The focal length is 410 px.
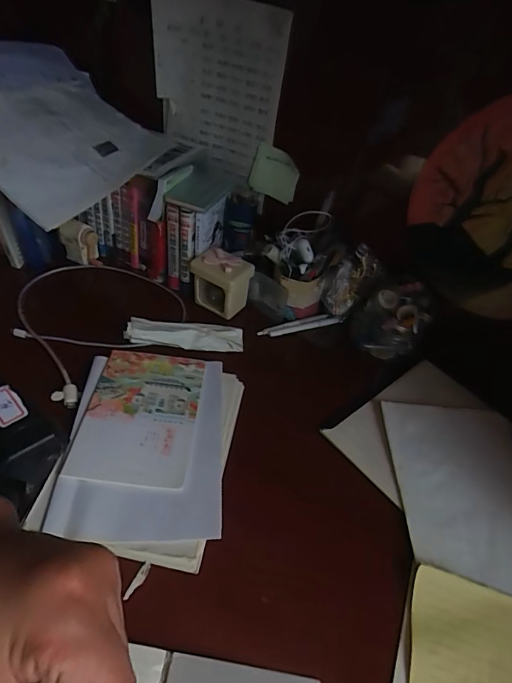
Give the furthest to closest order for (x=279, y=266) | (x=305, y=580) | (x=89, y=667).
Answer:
(x=279, y=266)
(x=305, y=580)
(x=89, y=667)

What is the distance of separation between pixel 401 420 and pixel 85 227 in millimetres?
637

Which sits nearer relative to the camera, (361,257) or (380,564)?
(380,564)

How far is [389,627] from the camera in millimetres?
405

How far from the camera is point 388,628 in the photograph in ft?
1.327

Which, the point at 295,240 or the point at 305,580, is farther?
the point at 295,240

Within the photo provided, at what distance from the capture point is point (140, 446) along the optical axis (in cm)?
50.4

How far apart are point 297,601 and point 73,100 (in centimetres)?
76.6

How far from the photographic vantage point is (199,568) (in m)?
0.431

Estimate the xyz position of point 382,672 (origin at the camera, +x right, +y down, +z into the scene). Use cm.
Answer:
(11.8, 31.0, 38.1)

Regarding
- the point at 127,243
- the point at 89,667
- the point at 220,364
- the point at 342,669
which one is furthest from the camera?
the point at 127,243

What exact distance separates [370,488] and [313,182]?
93.4 centimetres

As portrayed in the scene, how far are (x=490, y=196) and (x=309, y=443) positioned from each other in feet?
1.450

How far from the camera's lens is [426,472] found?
531 millimetres

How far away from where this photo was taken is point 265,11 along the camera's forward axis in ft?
1.900

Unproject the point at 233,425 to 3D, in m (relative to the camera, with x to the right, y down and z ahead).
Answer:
(-0.030, 0.115, 0.557)

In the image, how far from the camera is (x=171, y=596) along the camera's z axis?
410 millimetres

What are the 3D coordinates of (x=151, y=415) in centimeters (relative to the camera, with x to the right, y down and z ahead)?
(-13.8, 9.8, 53.7)

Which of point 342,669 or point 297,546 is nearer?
point 342,669

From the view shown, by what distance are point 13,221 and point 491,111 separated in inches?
28.91

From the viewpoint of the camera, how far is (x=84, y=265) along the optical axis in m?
0.778

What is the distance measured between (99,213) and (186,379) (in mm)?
383

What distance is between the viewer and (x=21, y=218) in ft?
2.201
